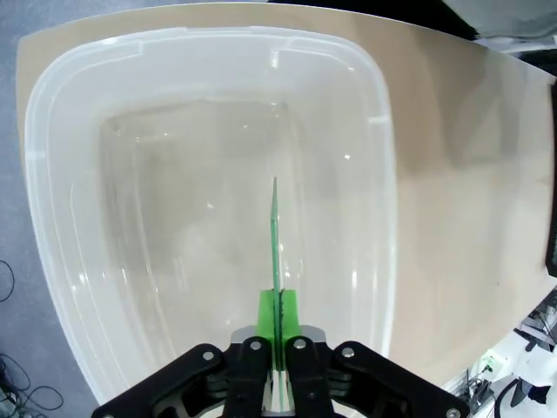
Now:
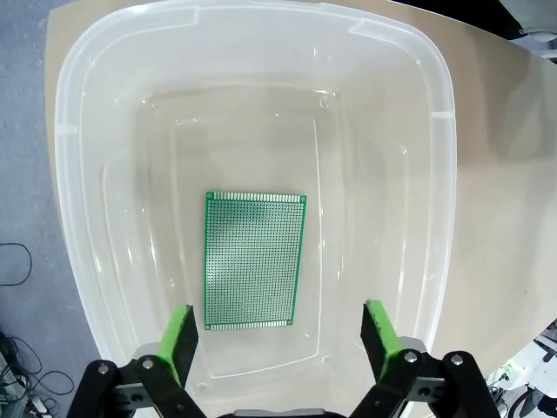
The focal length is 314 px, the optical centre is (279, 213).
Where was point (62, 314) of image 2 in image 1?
[46, 330]
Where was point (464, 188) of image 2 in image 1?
[422, 187]
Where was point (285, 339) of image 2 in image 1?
hidden
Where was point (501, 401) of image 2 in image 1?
[489, 393]
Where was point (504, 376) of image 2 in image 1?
[487, 368]
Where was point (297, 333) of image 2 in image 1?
hidden
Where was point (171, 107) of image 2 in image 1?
[131, 127]
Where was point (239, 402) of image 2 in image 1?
hidden
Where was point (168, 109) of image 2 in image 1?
[128, 129]
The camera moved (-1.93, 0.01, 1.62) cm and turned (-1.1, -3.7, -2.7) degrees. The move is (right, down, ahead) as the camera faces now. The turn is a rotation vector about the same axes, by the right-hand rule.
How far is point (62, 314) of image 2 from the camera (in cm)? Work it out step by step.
Match in image 1: (46, 330)
Lens distortion: too large to triangulate
Depth by eye ≈ 101.5 cm
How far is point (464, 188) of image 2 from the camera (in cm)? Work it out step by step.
Match in image 1: (422, 187)
Lens distortion: too large to triangulate
Depth by eye ≈ 31.5 cm
